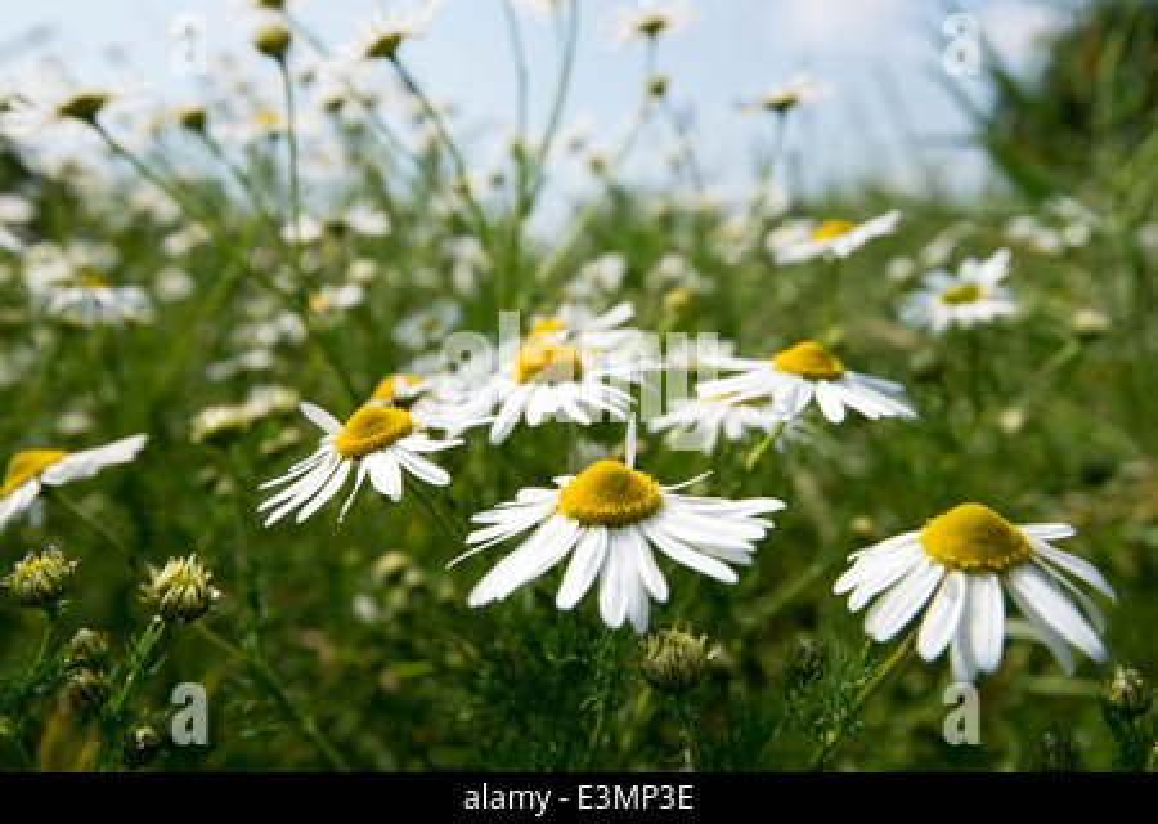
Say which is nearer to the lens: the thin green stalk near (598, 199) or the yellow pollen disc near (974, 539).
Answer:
yellow pollen disc
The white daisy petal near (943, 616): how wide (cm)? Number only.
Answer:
0.4
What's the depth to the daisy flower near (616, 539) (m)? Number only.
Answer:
0.151
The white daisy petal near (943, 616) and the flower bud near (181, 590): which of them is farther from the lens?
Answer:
flower bud
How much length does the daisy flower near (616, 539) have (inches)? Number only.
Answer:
1.6
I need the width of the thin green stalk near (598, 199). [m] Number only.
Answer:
0.002
